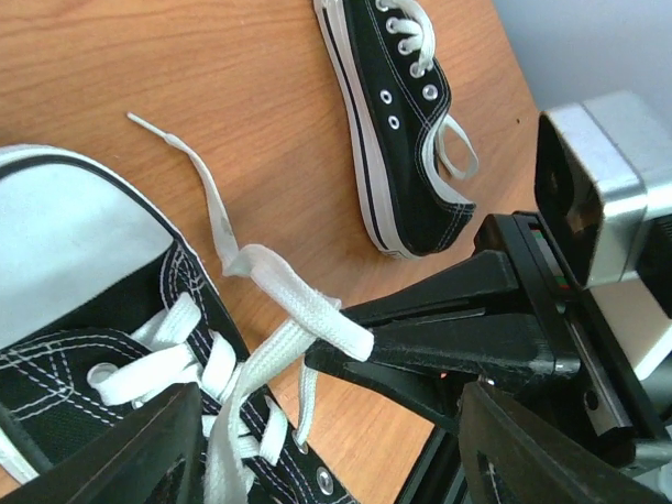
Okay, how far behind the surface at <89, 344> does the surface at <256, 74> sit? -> 119 mm.
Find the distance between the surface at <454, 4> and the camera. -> 444 mm.
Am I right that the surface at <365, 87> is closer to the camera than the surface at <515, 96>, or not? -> Yep.
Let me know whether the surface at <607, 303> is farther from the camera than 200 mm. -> Nope.
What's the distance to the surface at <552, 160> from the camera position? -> 127 mm.
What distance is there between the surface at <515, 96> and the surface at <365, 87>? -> 312 mm.
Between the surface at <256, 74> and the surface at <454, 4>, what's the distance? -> 296 mm.
